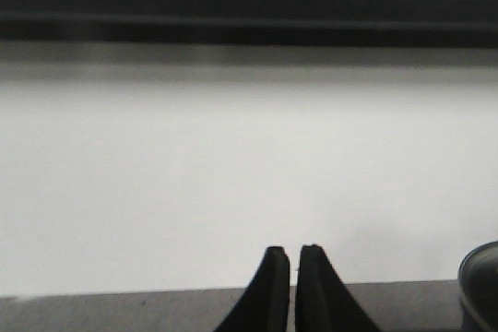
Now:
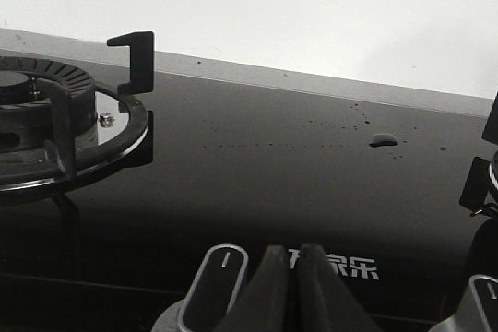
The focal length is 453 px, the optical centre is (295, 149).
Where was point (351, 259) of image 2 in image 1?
out of view
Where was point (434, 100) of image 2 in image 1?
[380, 300]
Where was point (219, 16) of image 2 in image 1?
[158, 253]
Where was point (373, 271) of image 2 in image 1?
out of view
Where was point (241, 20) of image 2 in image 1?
[180, 253]
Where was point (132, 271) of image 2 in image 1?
out of view
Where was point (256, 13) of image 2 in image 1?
[195, 244]
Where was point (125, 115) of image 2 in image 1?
out of view
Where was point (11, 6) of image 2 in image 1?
out of view
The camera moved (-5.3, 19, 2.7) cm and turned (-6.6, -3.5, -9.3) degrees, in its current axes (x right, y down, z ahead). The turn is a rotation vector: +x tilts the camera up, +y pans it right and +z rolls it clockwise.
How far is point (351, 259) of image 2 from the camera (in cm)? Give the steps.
Same point in image 1: out of view, so can't triangulate
Depth: about 24.0 cm
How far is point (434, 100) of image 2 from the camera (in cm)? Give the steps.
Same point in image 1: (380, 300)
Lens distortion: small
With the camera's turn undone = (380, 300) rotated by (6.6, 3.5, 9.3) degrees = (385, 259)
Disparity in y = 259 - 100 = 159 px
Pixels from centre = 259 - 149 = 110 px
Depth = (focal length * move down - pixels from centre * move ahead) / disparity = (453 * 19 - 110 * 2.7) / 159 = (8607 - 297) / 159 = 8310 / 159 = 52.3 cm
